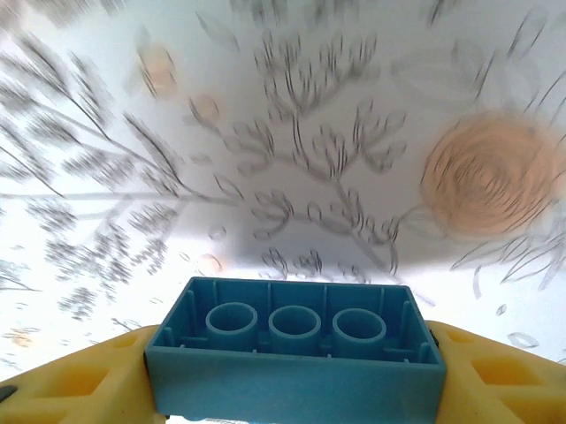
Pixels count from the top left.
How far is it from the point at x=197, y=114 over to the point at x=539, y=316, in cm?
Answer:
13.3 centimetres
How far into the scene is the point at x=373, y=127, counting from the camera, in cm?
Answer:
10.5 centimetres
How far are the point at x=197, y=281 and the point at x=60, y=260 from each other, in cm?
Answer:
7.3 centimetres
What's the z-distance of the point at x=197, y=281 from the camera, in cm?
Answer:
9.7 centimetres
